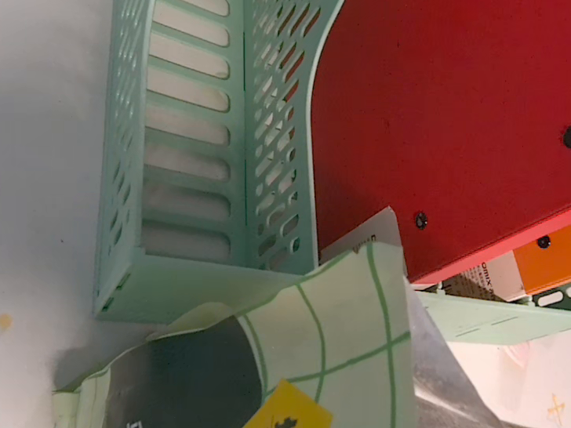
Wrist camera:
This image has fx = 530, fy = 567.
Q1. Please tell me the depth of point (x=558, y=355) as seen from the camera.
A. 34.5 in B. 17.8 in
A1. B.

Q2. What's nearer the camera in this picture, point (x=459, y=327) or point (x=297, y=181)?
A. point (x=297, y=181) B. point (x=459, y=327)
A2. A.

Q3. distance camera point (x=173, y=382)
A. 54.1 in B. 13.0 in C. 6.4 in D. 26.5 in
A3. C.

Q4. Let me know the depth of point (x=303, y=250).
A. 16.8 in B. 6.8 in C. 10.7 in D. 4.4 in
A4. C.

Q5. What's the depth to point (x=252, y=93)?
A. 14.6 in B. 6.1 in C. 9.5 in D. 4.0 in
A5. A.

